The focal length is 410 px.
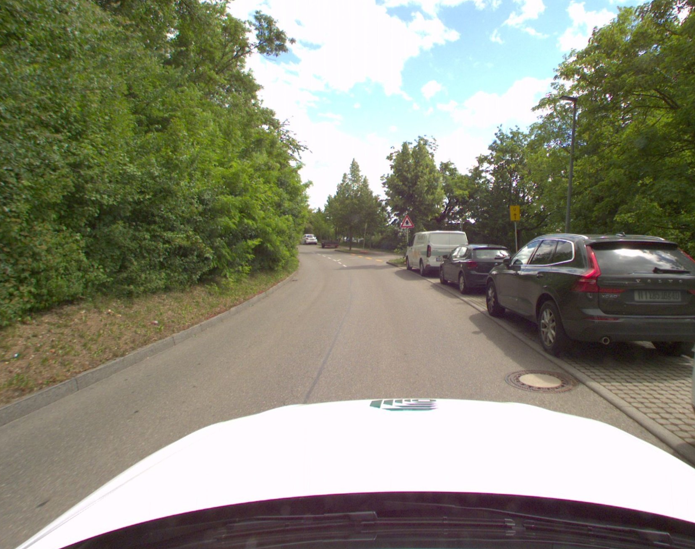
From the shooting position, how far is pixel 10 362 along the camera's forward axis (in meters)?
4.76

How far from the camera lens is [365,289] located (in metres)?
14.0

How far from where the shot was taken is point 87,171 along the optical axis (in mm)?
6133

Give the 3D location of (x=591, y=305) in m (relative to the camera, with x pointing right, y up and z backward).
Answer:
(2.73, -0.34, -4.24)

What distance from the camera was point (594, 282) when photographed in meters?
4.34

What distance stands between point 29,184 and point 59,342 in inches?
75.8

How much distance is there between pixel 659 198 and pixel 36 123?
10787 mm

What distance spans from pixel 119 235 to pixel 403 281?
414 inches

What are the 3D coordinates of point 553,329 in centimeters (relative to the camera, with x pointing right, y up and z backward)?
(277, -73, -518)

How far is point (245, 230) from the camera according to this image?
13.3m

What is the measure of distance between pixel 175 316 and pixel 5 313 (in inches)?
109

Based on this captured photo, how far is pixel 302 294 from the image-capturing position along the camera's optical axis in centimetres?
1299

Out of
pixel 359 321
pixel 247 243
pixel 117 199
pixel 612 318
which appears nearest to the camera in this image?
pixel 612 318

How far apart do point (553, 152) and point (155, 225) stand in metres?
21.0

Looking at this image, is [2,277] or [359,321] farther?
[359,321]

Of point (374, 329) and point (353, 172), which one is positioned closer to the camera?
point (374, 329)

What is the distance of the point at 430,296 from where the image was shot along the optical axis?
1132 cm

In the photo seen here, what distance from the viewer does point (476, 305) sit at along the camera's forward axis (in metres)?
9.31

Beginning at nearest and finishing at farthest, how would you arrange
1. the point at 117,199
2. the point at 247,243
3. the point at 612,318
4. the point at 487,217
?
the point at 612,318, the point at 117,199, the point at 247,243, the point at 487,217

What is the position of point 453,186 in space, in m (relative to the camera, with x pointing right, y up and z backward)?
(10.89, 8.78, -39.62)

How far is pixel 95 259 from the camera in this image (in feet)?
22.5

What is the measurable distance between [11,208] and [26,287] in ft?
3.16

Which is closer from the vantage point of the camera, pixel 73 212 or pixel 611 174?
pixel 73 212
